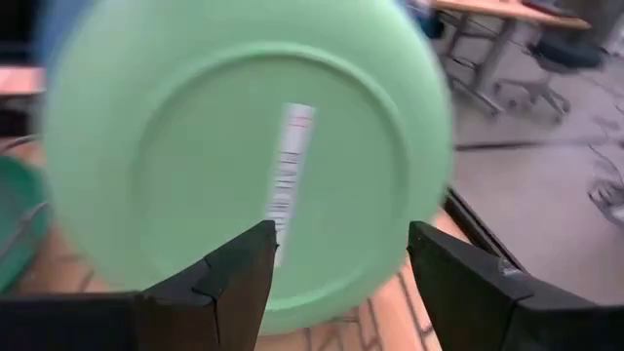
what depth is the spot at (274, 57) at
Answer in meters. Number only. 0.149
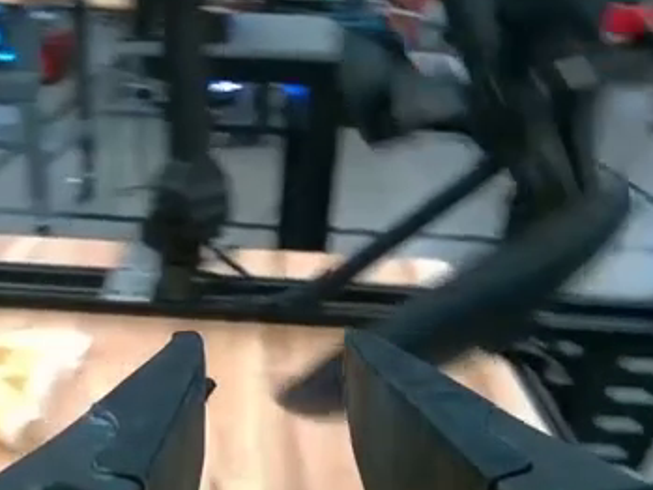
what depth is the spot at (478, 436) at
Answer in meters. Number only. 0.070
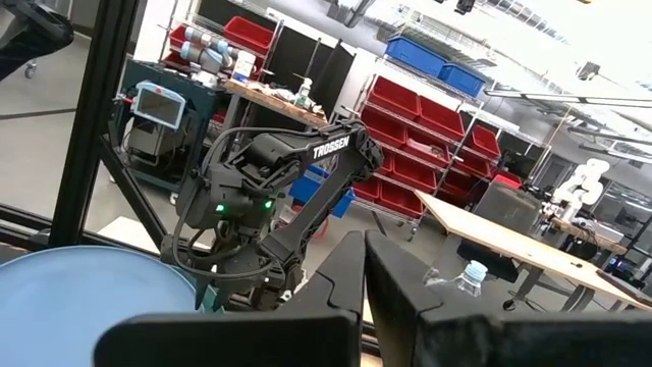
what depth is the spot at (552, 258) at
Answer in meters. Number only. 2.389
